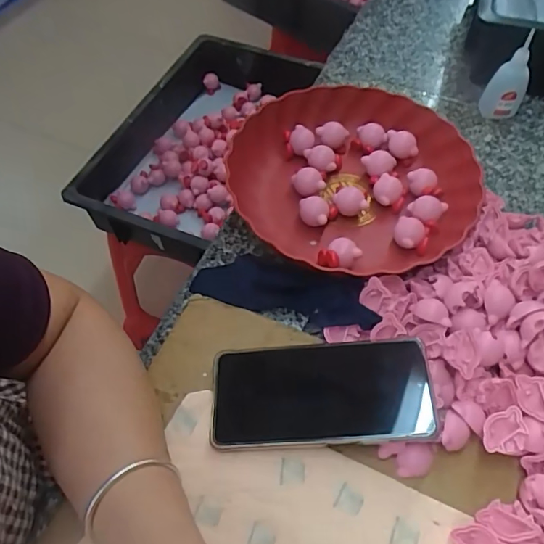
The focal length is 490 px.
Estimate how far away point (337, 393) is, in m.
0.366
